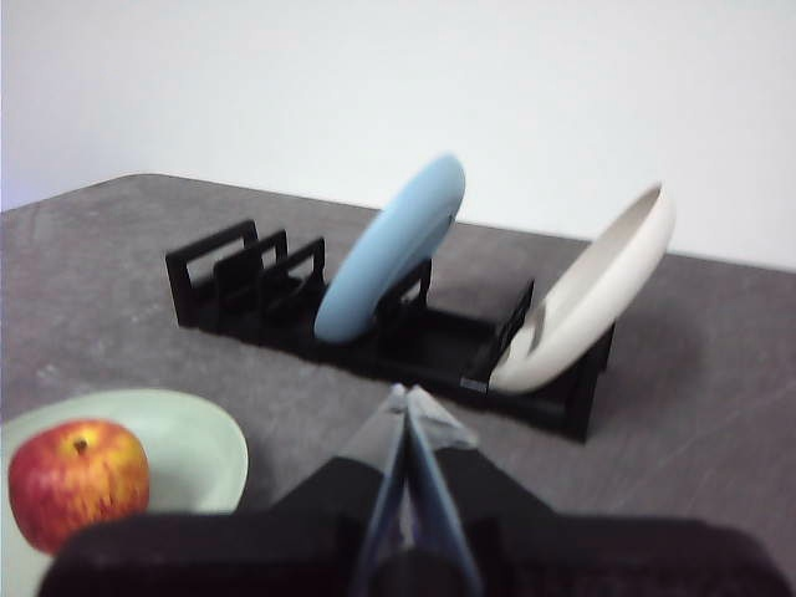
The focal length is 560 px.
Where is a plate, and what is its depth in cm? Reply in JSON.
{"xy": [404, 235], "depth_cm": 40.0}
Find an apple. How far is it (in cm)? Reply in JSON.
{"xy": [78, 475], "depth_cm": 29.6}
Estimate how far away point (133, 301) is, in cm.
60.7
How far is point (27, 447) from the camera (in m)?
0.308
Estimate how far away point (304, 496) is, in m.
0.084
